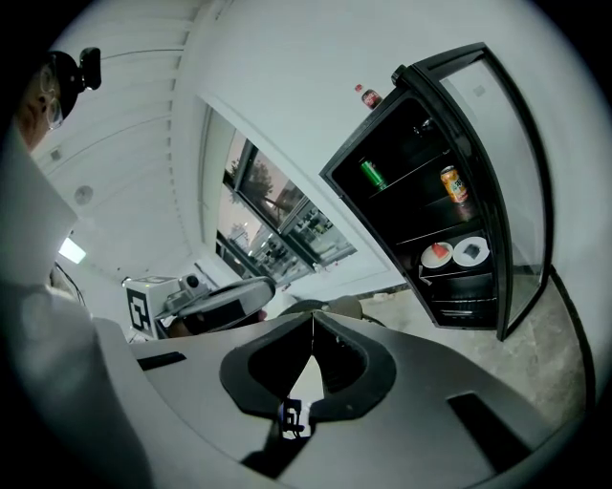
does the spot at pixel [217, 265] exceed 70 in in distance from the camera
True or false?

True.

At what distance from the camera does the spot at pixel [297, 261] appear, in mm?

1930 mm.

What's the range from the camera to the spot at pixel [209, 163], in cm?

146.3 cm.

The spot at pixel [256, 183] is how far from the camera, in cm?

146.6 cm.

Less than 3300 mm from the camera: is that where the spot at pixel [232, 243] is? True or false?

True.

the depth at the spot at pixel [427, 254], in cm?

55.0 cm.

